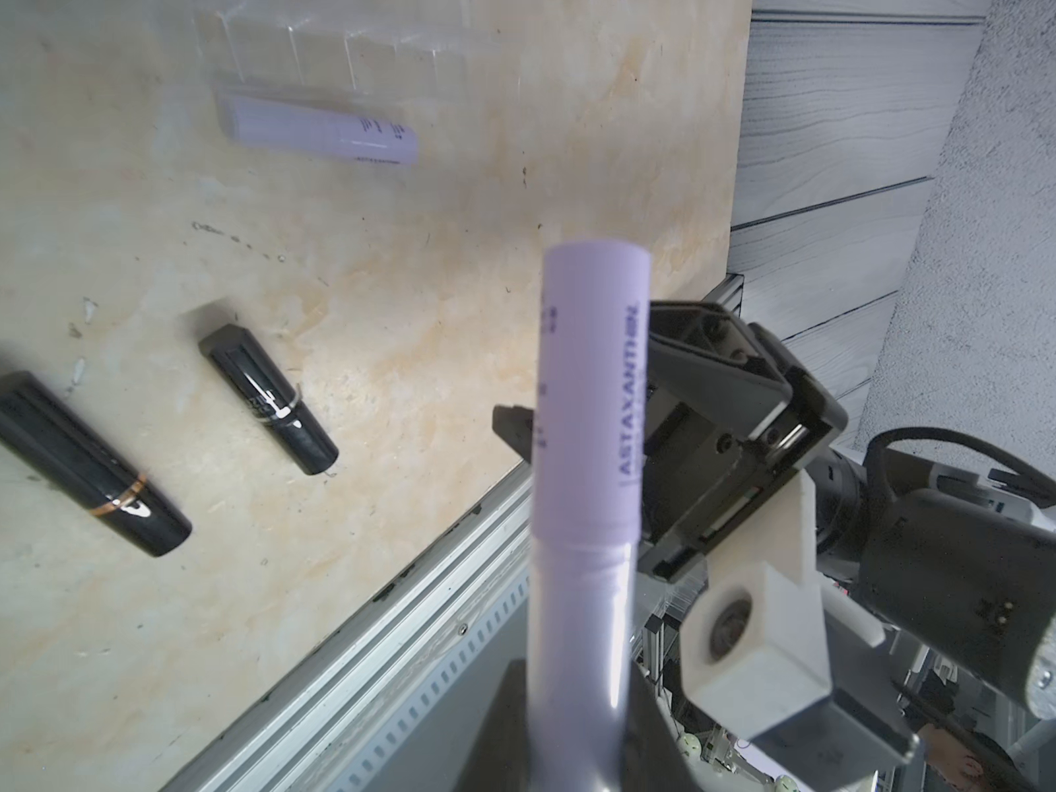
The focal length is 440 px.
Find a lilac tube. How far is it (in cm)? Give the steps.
Pixel: (585, 383)
Opposite edges: (532, 514), (640, 518)
Span in pixels = sqrt((640 - 532)**2 + (518 - 514)**2) = 108 px
Physical span ~ 1.6 cm
Distance from the camera = focal length * physical span / span in pixels = 440 * 1.6 / 108 = 6.5 cm
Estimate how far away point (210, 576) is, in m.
0.219
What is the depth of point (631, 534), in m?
0.066
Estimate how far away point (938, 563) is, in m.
0.161
